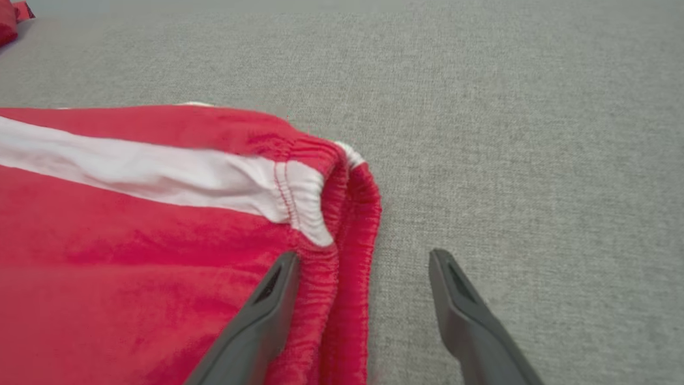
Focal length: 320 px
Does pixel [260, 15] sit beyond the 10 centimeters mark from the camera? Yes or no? yes
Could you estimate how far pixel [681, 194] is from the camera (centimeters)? 11.7
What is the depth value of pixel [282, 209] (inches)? 4.2
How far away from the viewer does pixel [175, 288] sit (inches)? 4.2
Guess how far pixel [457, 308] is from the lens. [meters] 0.079
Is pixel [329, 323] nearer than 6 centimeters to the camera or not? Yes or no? no
